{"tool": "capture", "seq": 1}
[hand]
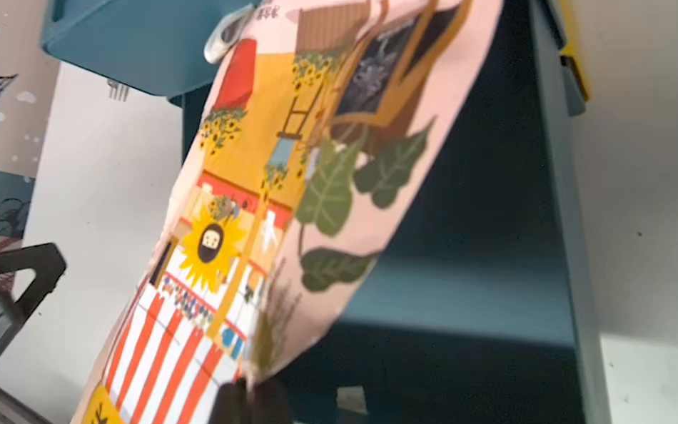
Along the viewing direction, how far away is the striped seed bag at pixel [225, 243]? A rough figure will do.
13 cm
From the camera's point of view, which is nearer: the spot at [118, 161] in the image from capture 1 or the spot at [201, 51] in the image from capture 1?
the spot at [201, 51] in the image from capture 1
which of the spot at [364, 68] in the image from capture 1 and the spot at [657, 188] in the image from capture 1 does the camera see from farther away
the spot at [657, 188] in the image from capture 1
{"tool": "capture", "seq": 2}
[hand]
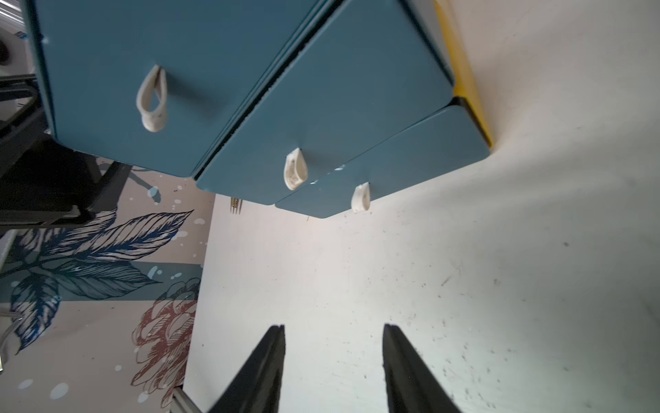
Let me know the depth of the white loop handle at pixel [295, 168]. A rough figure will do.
14 cm
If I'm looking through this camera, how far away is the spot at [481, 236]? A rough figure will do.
16 cm
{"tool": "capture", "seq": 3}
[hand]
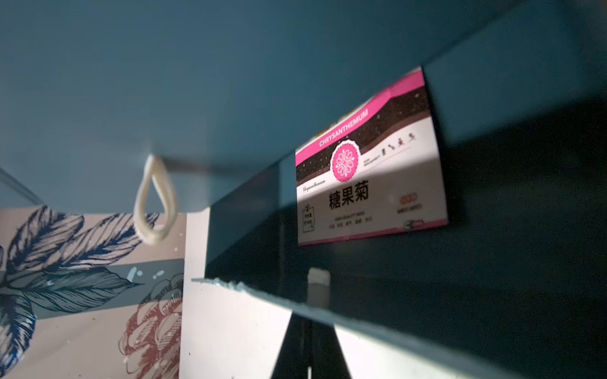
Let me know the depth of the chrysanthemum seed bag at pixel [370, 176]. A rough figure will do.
12 cm
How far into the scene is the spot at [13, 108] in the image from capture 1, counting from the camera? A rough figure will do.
64 cm
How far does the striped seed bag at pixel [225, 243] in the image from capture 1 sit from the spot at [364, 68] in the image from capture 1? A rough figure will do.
6 cm
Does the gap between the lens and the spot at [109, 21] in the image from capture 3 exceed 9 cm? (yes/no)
no
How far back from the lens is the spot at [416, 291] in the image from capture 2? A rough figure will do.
19 cm
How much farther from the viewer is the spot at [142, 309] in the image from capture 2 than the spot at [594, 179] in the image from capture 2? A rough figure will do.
43 cm
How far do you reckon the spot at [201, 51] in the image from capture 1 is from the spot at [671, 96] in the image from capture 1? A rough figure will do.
24 cm
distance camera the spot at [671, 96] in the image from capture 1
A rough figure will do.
28 cm
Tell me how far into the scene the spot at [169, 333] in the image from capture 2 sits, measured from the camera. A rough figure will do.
59 cm
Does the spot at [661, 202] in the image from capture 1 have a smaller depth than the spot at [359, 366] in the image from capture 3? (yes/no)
no
